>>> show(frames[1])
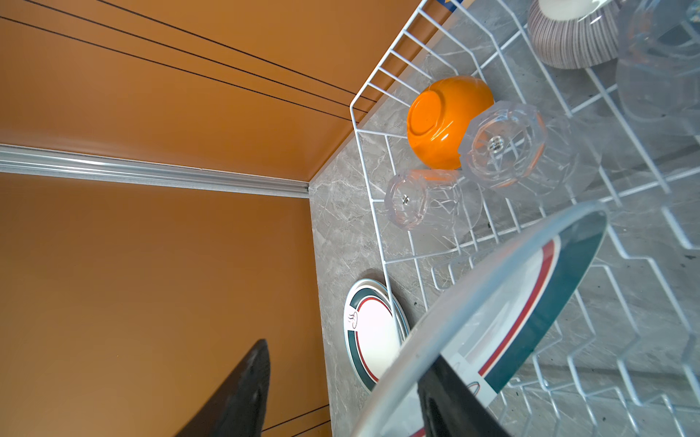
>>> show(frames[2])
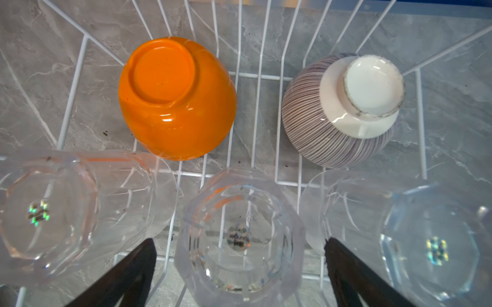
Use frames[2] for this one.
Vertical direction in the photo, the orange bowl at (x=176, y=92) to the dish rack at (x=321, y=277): down.
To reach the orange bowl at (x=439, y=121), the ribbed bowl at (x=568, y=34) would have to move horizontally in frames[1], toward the left.
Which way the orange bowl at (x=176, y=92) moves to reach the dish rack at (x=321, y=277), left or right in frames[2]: right.
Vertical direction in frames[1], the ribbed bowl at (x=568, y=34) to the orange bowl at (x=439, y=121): down.
